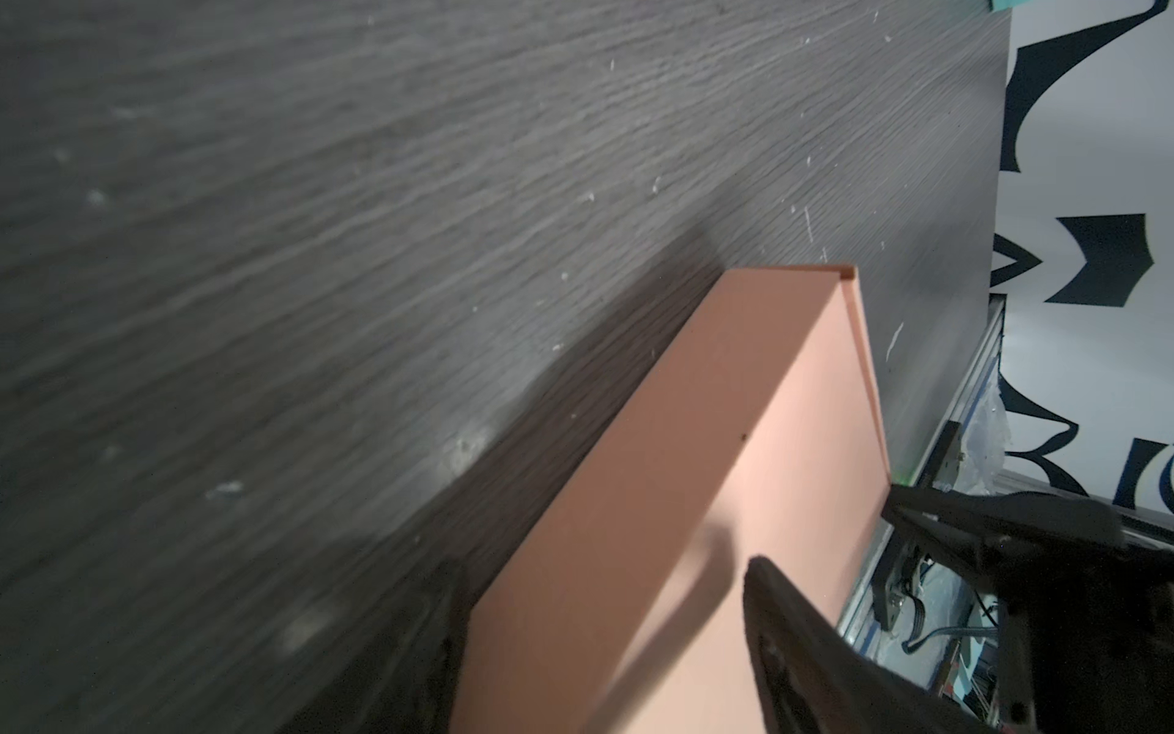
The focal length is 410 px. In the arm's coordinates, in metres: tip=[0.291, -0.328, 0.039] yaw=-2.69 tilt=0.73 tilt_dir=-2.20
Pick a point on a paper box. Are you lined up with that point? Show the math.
Paper box: pixel (735, 465)
Going straight down, the gripper lands at: (598, 587)
Gap right in the image ≈ 0.028 m
Gap up in the image ≈ 0.025 m
Image right, in the arm's axes = (cos(yaw), sin(yaw)) = (cos(-2.69), sin(-2.69)) = (-0.900, -0.436)
Image up, in the arm's axes = (-sin(yaw), cos(yaw)) = (0.436, -0.900)
Move = gap right · image right + gap up · image up = 0.028 · (-0.900, -0.436) + 0.025 · (0.436, -0.900) = (-0.014, -0.035) m
Goal = tip + move = (0.291, -0.328) + (-0.014, -0.035) = (0.277, -0.363) m
Distance to move = √((-0.014)² + (-0.035)²) = 0.038 m
Lined up (within 0.02 m)? 0.038 ≥ 0.02, so no
